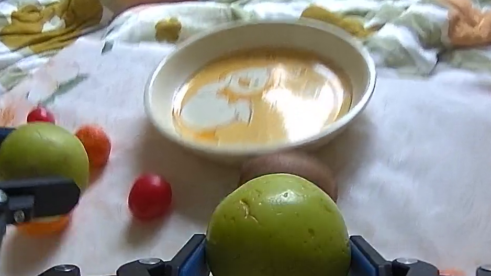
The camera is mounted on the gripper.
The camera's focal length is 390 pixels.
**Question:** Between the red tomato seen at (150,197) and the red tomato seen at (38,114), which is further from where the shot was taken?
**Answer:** The red tomato seen at (38,114).

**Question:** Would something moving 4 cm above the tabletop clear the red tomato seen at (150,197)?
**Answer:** Yes.

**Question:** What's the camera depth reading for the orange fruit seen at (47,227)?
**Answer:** About 24 cm.

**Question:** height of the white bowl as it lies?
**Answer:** About 3 cm.

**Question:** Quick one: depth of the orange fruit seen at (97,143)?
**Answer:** About 29 cm.

